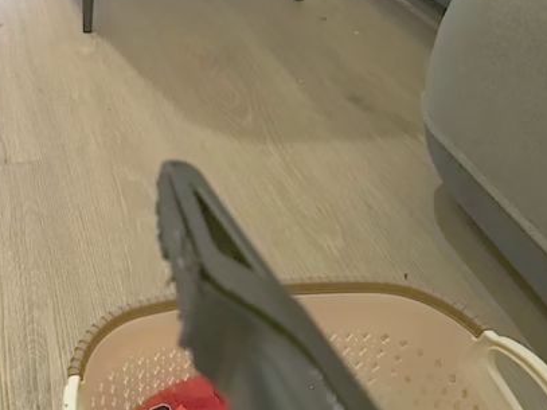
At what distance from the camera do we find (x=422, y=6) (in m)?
1.23

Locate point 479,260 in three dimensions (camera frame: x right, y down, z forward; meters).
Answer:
(0.203, 0.052, 0.804)

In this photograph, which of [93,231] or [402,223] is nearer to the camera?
[93,231]

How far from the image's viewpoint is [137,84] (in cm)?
97.9

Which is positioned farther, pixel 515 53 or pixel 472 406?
pixel 515 53

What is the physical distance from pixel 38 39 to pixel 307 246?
581mm

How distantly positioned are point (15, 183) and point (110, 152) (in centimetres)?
13.5

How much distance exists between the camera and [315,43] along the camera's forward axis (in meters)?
1.10

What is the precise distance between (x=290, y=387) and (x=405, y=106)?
94.9 centimetres

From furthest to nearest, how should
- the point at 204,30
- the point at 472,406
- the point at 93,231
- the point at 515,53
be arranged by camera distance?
the point at 204,30 > the point at 93,231 > the point at 515,53 > the point at 472,406

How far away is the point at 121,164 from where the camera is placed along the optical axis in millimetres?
844

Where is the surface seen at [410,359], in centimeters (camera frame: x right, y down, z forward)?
(9.6, 11.3, 57.6)

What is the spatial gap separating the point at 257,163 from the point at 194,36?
32.5cm

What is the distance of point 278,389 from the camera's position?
0.08m

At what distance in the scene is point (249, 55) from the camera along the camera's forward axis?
1.06m

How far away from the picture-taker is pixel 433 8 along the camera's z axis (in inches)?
48.17

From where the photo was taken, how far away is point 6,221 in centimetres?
74.4

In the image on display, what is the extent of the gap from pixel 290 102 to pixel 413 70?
202mm

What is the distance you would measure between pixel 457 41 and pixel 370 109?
283 millimetres

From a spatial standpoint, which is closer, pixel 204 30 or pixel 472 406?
pixel 472 406

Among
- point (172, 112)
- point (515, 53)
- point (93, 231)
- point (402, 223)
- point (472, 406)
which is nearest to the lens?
point (472, 406)

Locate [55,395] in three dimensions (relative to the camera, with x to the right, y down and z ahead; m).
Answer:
(-0.195, 0.178, 0.605)

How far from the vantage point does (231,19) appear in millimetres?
1146
